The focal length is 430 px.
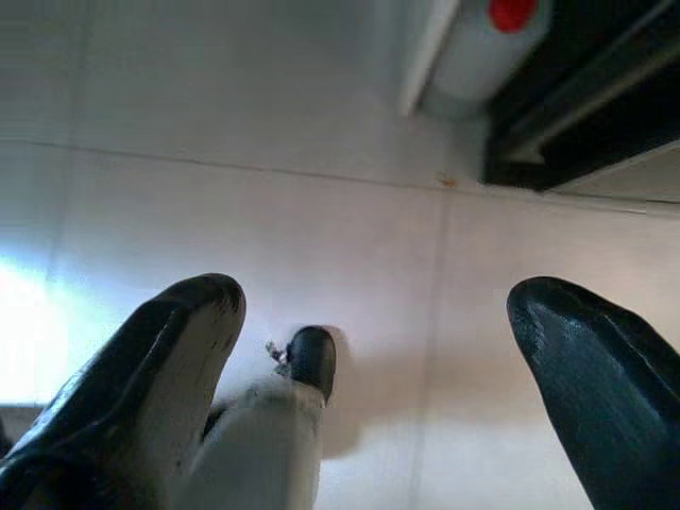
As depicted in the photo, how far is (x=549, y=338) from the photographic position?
0.280 ft

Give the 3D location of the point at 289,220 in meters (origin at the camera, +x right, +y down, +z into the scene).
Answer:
(-0.075, -0.043, 0.626)

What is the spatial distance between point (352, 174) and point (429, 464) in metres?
0.440

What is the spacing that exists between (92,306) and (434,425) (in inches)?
20.52

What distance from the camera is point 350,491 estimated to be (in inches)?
24.46

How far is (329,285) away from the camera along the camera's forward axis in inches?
24.68

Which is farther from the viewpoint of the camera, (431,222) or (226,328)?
(431,222)

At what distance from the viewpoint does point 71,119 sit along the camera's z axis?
62.1cm

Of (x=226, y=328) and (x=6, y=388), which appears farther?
(x=6, y=388)

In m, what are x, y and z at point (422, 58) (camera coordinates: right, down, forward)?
(0.102, -0.240, 0.537)

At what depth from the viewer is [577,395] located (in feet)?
0.251

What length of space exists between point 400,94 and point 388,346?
37.5 cm

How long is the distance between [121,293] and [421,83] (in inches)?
20.36

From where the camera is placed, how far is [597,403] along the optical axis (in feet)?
0.233

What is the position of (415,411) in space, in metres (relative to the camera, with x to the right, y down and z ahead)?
(0.110, 0.236, 0.627)

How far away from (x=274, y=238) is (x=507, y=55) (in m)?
0.374

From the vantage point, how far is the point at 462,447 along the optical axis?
62.6 centimetres

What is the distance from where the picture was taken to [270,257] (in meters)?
0.623

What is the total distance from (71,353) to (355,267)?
423 millimetres

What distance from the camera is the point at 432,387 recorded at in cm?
62.8

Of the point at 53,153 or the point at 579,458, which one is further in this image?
the point at 53,153
